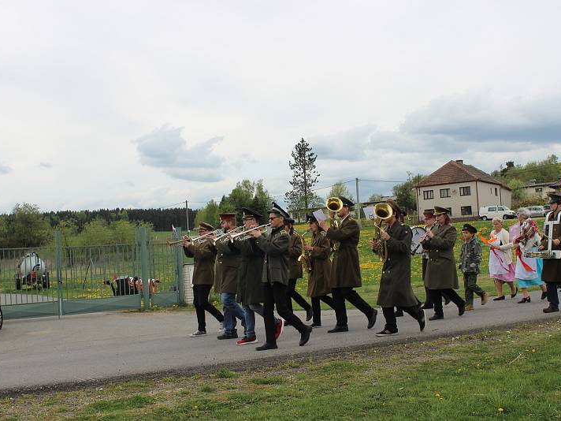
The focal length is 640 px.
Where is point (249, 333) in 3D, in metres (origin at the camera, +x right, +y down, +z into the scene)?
(-0.47, 1.85, 9.71)

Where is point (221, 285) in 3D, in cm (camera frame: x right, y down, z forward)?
(-95, 119, 1027)

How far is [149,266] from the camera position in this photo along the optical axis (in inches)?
680

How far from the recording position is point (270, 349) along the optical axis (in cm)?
898

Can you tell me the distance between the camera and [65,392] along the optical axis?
7216 millimetres

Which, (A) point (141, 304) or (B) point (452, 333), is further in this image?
(A) point (141, 304)

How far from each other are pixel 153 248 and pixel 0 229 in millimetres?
34006

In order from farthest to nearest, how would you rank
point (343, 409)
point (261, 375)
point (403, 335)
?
point (403, 335) → point (261, 375) → point (343, 409)

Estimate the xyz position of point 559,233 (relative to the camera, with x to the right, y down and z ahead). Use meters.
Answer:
(4.74, 0.40, 10.91)

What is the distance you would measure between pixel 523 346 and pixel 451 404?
292 cm

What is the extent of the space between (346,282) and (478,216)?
62.2 m

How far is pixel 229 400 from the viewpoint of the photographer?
6234 millimetres

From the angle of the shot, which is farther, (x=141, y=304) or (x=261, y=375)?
(x=141, y=304)

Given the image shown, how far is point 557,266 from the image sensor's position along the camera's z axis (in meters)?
10.8

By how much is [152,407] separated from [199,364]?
2.03 meters

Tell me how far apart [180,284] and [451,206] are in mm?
61396

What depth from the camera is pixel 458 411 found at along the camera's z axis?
5.43 m

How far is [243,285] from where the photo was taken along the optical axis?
9.42m

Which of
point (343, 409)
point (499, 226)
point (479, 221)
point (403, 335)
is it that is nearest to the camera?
point (343, 409)

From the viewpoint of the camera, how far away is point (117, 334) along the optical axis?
12441 mm

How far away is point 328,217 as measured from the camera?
33.6 ft

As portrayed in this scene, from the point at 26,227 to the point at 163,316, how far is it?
3640 centimetres

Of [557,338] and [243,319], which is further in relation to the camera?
[243,319]
